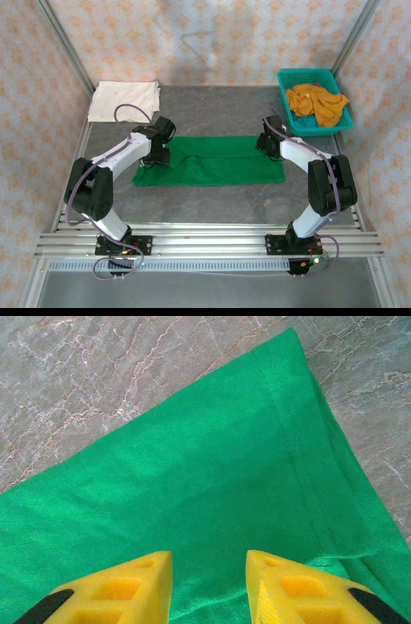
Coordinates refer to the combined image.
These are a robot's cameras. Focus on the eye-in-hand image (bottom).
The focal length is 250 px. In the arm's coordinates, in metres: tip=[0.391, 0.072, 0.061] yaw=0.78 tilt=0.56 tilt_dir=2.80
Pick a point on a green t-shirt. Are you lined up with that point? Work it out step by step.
Green t-shirt: pixel (212, 477)
Where the gripper would land: (229, 538)
Error right in the image ≈ -0.009 m
Error up in the image ≈ 0.032 m
Image right, in the arm's axes = (cos(yaw), sin(yaw)) = (cos(0.78), sin(0.78)) = (0.711, 0.703)
Image up, in the arm's axes = (-sin(yaw), cos(yaw)) = (-0.703, 0.711)
Move = error right · image right + error up · image up = -0.009 · (0.711, 0.703) + 0.032 · (-0.703, 0.711) = (-0.029, 0.016) m
Goal = tip + move = (0.391, 0.072) + (-0.029, 0.016) = (0.362, 0.088) m
Length of the move = √((-0.029)² + 0.016²) = 0.033 m
Lined up (within 0.02 m)? 0.033 ≥ 0.02, so no
